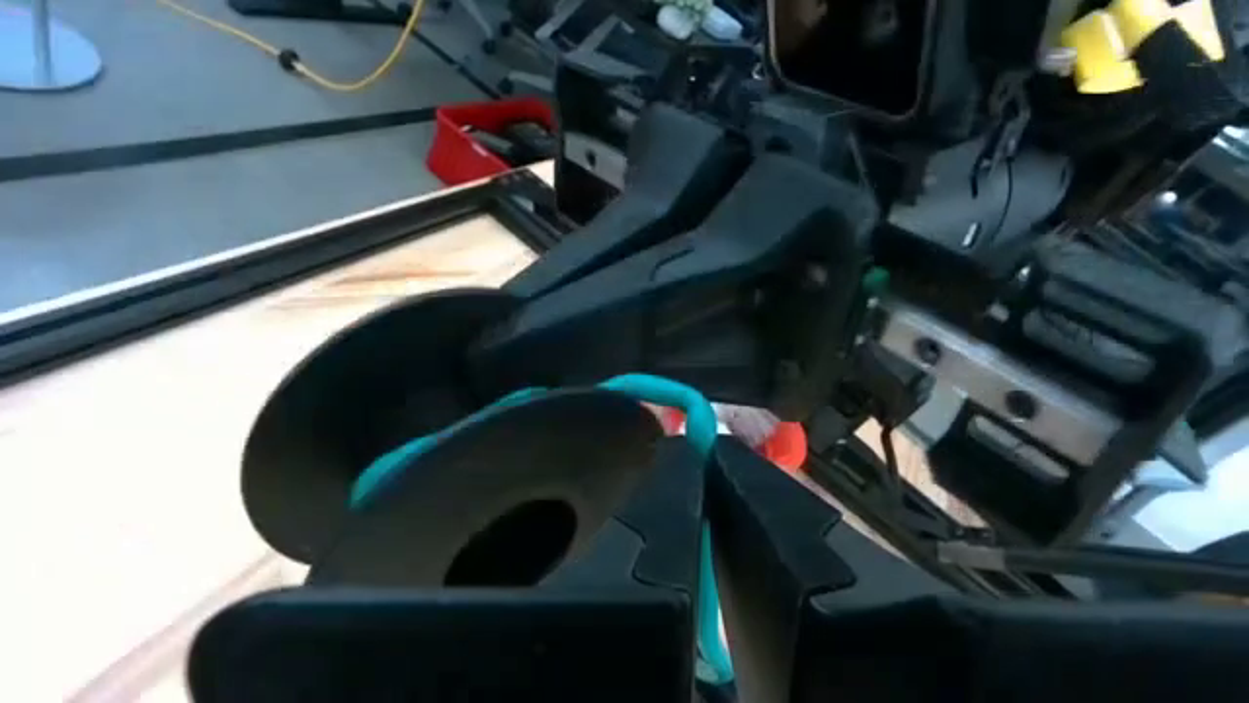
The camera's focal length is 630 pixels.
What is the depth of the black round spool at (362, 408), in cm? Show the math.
True span ≈ 5.5 cm
Edge pixels: (248, 515), (491, 289)
Span in pixels = √((491 − 248)² + (515 − 289)²) = 332 px
Depth = focal length × true span ÷ span in pixels = 630 × 5.5 ÷ 332 = 10.4 cm
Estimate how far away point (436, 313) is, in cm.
10.8
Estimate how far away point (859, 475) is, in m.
0.572
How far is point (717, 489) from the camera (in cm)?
8.6
